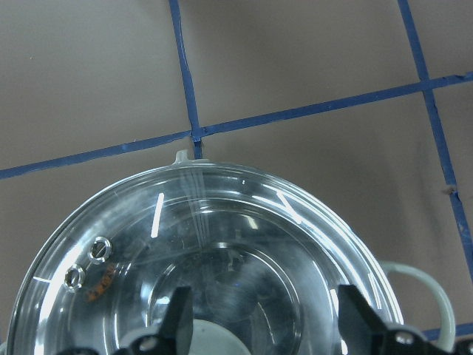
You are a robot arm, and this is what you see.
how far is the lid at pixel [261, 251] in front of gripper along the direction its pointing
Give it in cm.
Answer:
12.5 centimetres.
